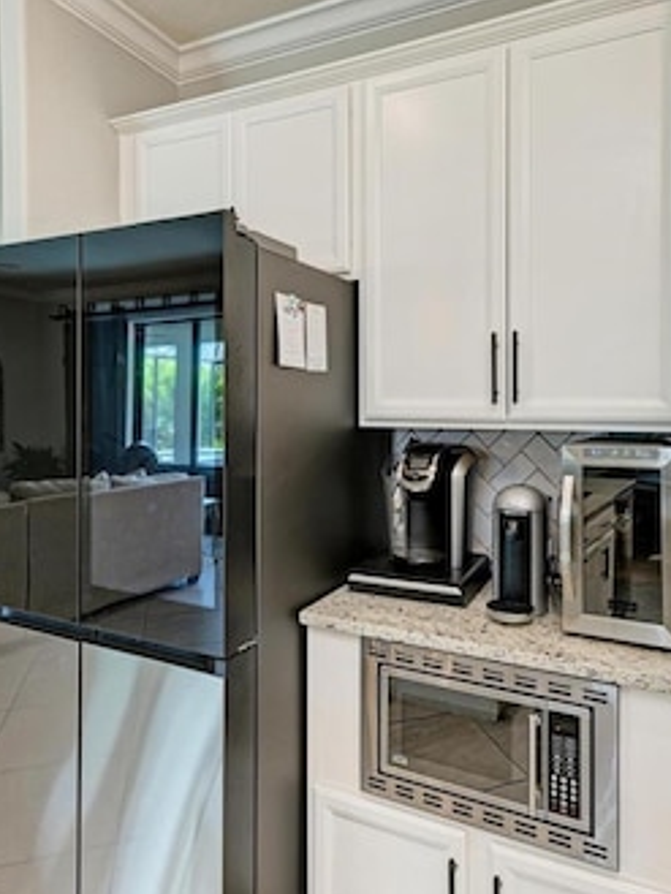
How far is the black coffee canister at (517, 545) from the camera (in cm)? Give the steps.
Edges: (520, 483), (517, 623)
Real span ~ 35.6 cm
Apparent span = sqrt((520 - 517)**2 + (623 - 483)**2) = 140 px
Focal length ~ 670 px
Depth = focal length * real span / apparent span = 670 * 35.6 / 140 = 170.4 cm
